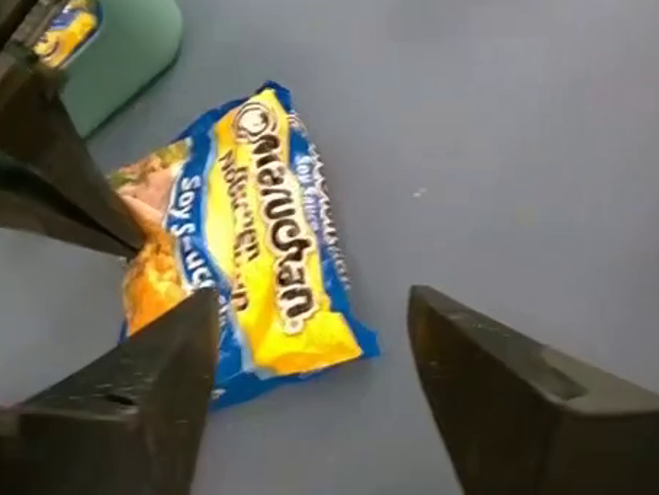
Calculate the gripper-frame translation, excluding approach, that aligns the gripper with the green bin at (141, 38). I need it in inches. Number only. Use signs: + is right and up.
(-3.5, 2.5)
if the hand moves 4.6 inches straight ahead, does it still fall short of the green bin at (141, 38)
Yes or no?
yes
